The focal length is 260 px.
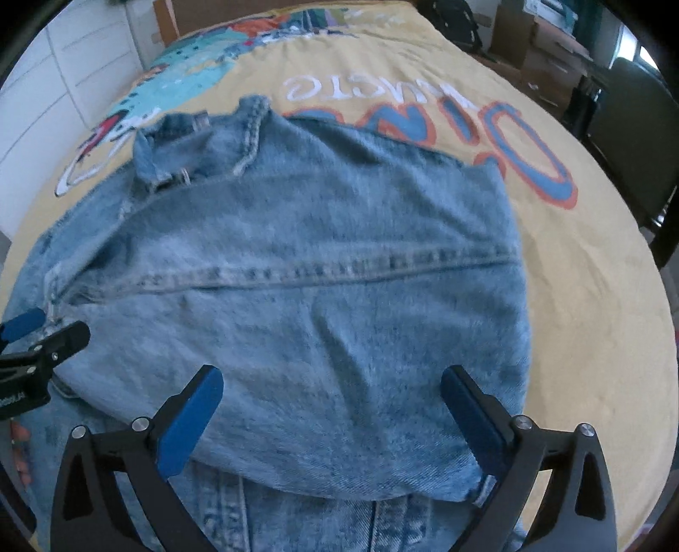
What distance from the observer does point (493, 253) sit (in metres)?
0.127

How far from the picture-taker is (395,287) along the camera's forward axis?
0.136m

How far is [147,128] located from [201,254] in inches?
8.61

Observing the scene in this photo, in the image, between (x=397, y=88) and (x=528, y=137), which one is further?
(x=397, y=88)

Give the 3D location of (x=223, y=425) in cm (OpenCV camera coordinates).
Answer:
(-5.7, 6.9, 11.1)

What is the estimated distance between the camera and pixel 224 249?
6.15 inches

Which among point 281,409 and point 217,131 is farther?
point 217,131

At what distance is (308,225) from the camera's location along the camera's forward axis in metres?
0.160

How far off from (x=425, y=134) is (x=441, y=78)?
0.847 feet

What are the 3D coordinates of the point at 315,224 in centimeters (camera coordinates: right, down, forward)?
(-1.2, -4.1, 16.0)

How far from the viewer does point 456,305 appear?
0.408ft

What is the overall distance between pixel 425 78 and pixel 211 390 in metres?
0.491

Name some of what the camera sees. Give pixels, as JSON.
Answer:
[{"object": "bedspread", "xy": [594, 319]}, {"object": "dark chair", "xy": [628, 128]}]

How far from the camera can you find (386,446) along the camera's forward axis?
0.104 metres

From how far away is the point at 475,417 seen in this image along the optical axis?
7.4cm

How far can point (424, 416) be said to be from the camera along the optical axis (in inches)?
4.26

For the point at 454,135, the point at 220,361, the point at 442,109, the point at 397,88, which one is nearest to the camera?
the point at 220,361

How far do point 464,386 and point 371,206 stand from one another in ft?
0.397
